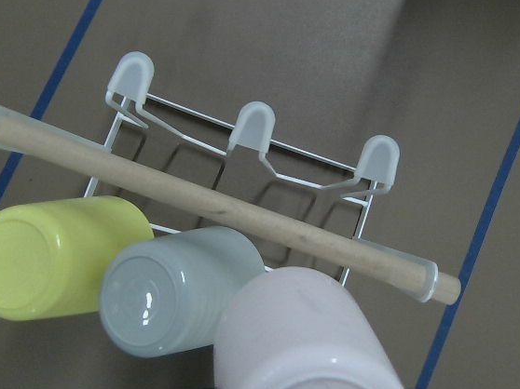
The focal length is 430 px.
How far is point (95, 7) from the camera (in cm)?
38.4
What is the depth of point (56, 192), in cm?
36.9
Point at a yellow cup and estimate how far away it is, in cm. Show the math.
Pixel: (43, 254)
Opposite edges: (56, 201), (69, 314)
Apparent size = √((69 - 56)² + (314 - 201)²) = 114 px
Real size ≈ 6.0 cm
Distance = focal length · real size / apparent size = 430 · 6.0 / 114 = 22.6 cm
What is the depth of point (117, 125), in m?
0.373
